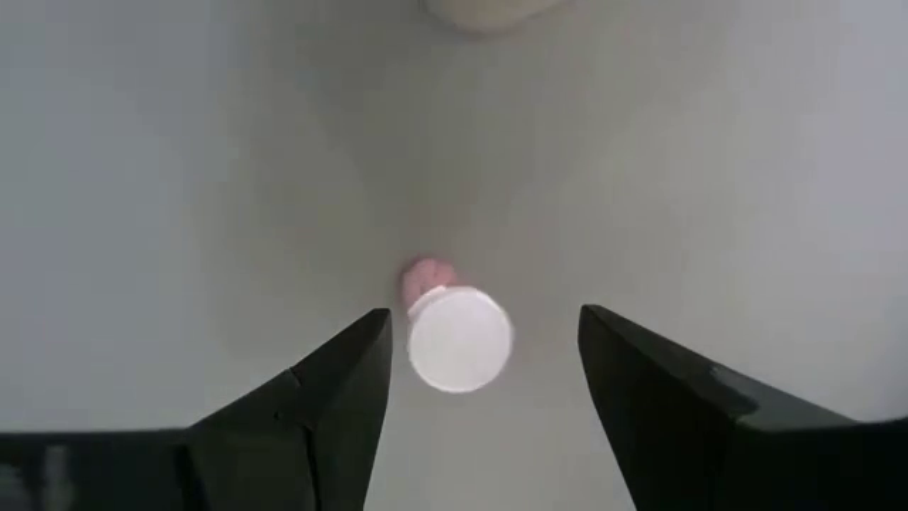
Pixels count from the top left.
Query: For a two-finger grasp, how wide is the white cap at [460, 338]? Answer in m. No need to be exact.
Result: 0.03 meters
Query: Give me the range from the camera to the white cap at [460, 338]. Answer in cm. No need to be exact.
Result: 12 centimeters
